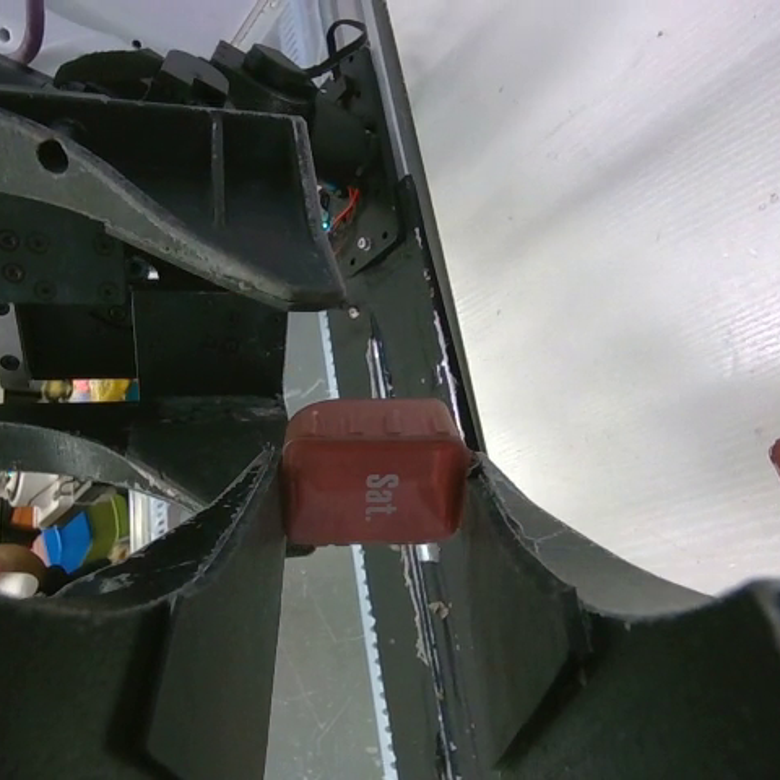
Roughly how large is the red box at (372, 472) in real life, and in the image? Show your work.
True size ≈ 3.8 cm
Edge pixels: (283, 472), (467, 472)
Size in pixels = 467 − 283 = 184 px
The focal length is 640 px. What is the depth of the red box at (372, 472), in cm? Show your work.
Depth = focal length × true size / size in pixels = 640 × 3.8 / 184 = 13.2 cm
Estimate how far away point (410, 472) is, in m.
0.130
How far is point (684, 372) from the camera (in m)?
0.303
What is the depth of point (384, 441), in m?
0.128
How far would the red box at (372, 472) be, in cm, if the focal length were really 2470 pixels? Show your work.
Depth = focal length × true size / size in pixels = 2470 × 3.8 / 184 = 51.0 cm
